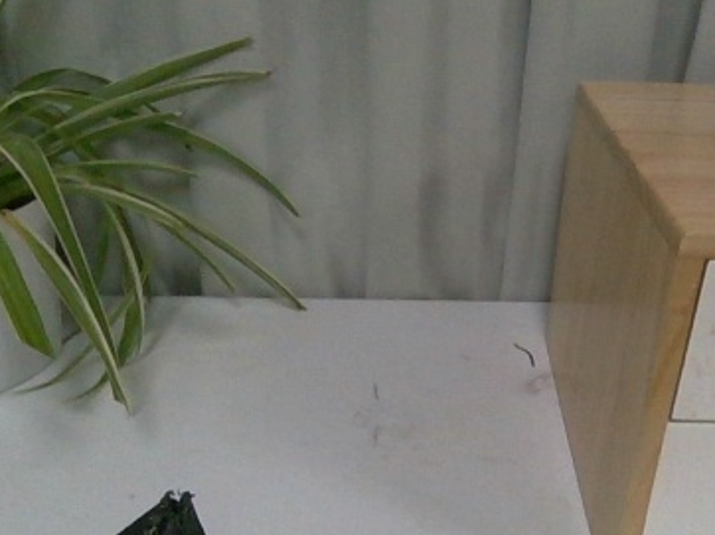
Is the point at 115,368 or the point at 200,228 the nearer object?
the point at 115,368

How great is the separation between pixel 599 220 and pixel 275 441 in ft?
0.840

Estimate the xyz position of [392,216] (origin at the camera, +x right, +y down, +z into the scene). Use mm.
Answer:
(30, -42, 659)

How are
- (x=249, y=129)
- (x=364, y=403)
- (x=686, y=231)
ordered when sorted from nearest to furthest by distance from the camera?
(x=686, y=231)
(x=364, y=403)
(x=249, y=129)

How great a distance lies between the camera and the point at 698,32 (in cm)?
55.0

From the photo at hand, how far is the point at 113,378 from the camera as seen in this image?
49.8cm

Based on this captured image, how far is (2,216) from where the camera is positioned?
508 millimetres

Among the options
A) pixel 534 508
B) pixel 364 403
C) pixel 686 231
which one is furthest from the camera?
pixel 364 403

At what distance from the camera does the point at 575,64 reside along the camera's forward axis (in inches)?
22.39

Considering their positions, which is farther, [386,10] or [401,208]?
[401,208]

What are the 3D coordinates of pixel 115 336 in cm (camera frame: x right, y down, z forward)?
(-18.5, 5.4, 62.4)

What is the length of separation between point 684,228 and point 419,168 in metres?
0.343

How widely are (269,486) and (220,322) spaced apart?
0.211 metres

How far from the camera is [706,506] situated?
360mm

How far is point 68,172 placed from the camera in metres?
0.545

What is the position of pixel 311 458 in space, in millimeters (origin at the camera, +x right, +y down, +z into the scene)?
(-30, 126, 513)

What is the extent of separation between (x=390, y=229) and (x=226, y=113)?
0.519 ft

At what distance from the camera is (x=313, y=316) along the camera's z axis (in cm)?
67.8

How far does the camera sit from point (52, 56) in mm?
619

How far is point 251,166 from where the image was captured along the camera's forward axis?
64.2cm

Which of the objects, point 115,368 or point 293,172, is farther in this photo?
point 293,172

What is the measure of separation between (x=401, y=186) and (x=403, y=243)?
0.054 meters

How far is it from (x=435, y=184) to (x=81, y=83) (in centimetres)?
27.8
